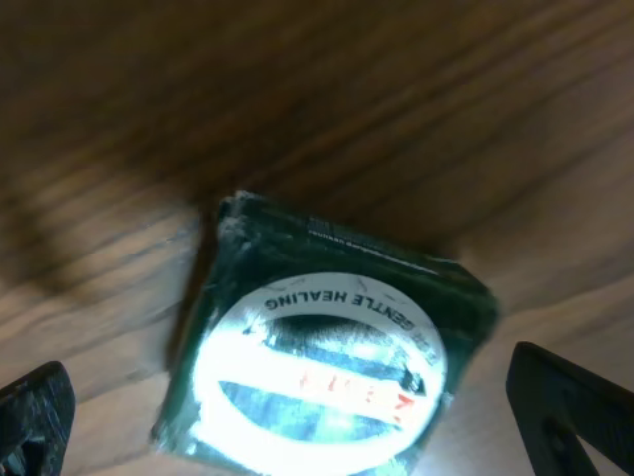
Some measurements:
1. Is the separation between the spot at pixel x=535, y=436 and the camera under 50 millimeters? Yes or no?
No
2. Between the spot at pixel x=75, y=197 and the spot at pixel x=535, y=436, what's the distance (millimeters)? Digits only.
115
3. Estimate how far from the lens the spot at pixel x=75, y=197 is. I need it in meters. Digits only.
0.100
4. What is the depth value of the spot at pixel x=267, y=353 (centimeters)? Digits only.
9.4
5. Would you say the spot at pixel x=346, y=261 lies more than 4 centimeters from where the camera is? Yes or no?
Yes
